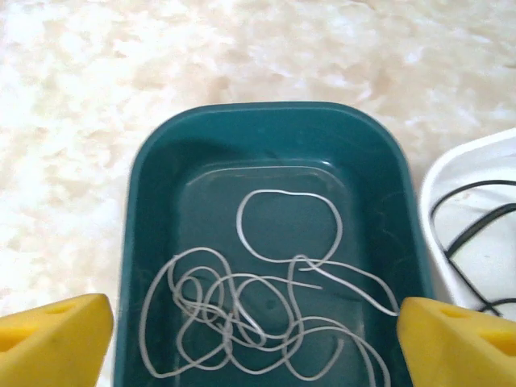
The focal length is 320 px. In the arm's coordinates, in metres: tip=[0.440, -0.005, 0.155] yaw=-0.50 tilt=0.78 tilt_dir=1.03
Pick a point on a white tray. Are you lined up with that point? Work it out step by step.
White tray: at (486, 260)
Spot straight below the gripper: (245, 307)
Offset right in the image ≈ 0.179 m
Offset up in the image ≈ 0.034 m
Image right, in the arm's axes = (cos(yaw), sin(yaw)) = (cos(-0.50), sin(-0.50)) = (0.878, -0.479)
Image up, in the arm's axes = (-sin(yaw), cos(yaw)) = (0.479, 0.878)
Move = offset right × image right + offset up × image up = 0.179 × (0.878, -0.479) + 0.034 × (0.479, 0.878) = (0.173, -0.056) m
Goal = tip + move = (0.440, -0.005) + (0.173, -0.056) = (0.613, -0.061) m
Distance to move = √(0.173² + (-0.056)²) = 0.182 m
Lined up (within 0.02 m)? 0.182 ≥ 0.02, so no
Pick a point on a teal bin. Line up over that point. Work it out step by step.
Teal bin: at (214, 153)
Spot straight below the gripper: (245, 307)
Offset right in the image ≈ -0.025 m
Offset up in the image ≈ 0.107 m
Image right, in the arm's axes = (cos(yaw), sin(yaw)) = (cos(-0.50), sin(-0.50)) = (0.878, -0.479)
Image up, in the arm's axes = (-sin(yaw), cos(yaw)) = (0.479, 0.878)
Move = offset right × image right + offset up × image up = -0.025 × (0.878, -0.479) + 0.107 × (0.479, 0.878) = (0.029, 0.106) m
Goal = tip + move = (0.440, -0.005) + (0.029, 0.106) = (0.469, 0.101) m
Distance to move = √(0.029² + 0.106²) = 0.110 m
Lined up already (within 0.02 m)? 0.110 ≥ 0.02, so no
